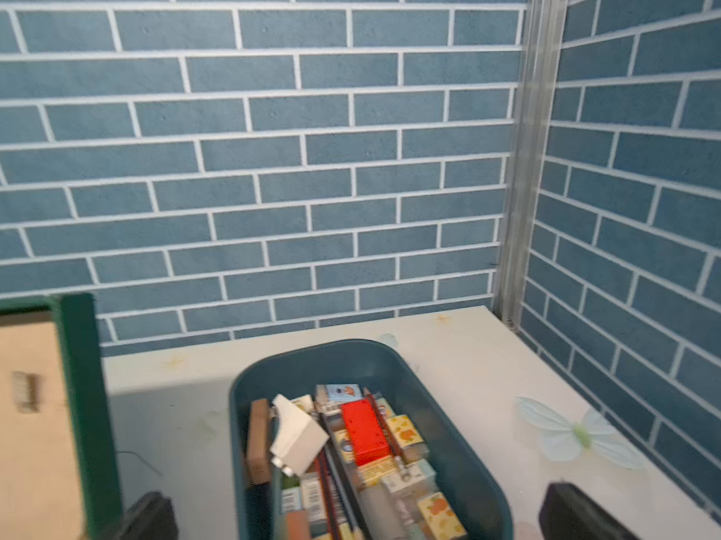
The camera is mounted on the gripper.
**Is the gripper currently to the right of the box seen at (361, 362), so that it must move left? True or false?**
False.

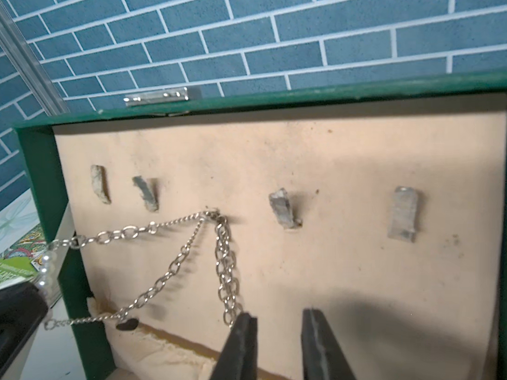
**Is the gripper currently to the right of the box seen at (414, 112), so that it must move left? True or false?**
False.

